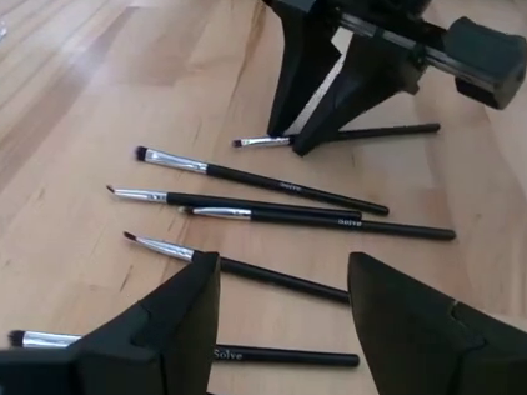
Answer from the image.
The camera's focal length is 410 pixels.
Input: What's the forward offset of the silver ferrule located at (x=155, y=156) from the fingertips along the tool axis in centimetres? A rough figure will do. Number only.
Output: 14
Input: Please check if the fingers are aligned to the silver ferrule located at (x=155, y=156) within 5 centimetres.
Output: Nope
